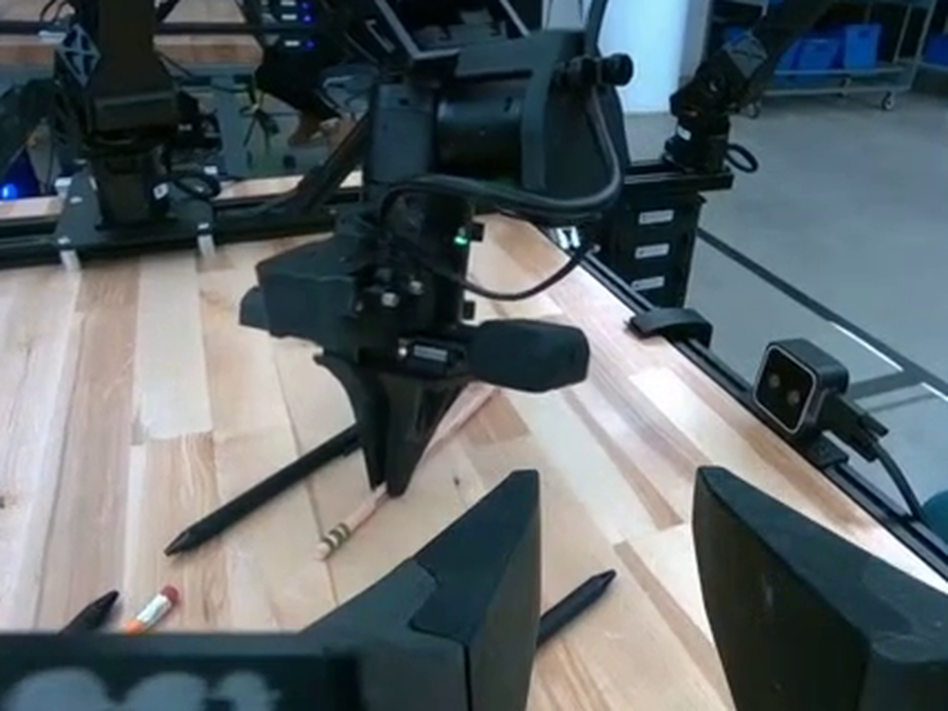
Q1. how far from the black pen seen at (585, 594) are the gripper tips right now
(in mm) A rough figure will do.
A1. about 238 mm

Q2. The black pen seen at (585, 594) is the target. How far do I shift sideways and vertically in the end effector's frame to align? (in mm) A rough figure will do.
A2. right 2 mm; down 153 mm

